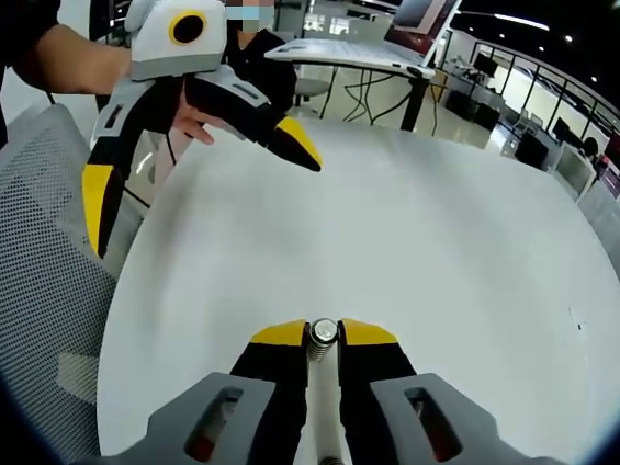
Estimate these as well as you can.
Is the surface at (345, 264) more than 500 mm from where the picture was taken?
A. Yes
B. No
B.
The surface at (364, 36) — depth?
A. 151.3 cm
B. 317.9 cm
B.
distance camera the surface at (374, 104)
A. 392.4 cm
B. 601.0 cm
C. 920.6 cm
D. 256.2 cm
D.
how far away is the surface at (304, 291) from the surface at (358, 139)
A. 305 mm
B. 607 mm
A.
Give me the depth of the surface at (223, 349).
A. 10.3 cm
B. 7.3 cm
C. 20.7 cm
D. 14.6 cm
D.
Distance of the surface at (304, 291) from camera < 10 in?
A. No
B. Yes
B.
